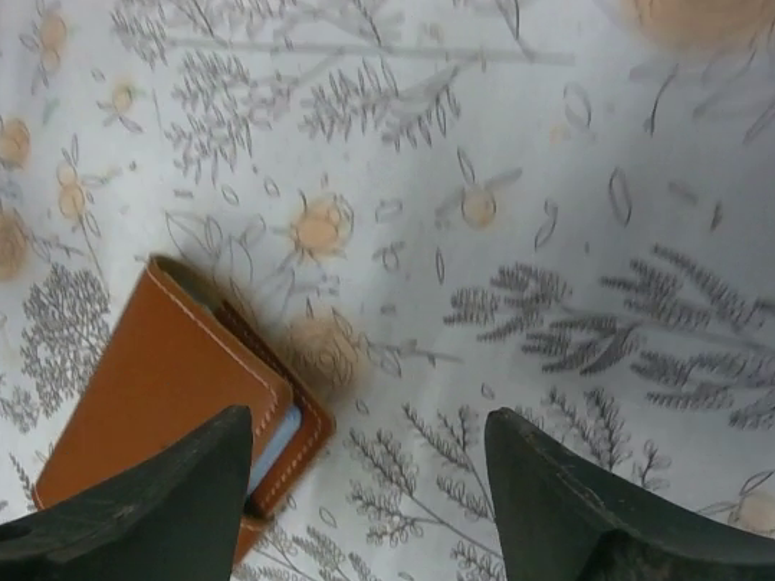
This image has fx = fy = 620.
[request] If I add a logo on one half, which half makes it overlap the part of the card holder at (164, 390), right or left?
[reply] Left
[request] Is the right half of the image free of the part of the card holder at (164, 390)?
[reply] Yes
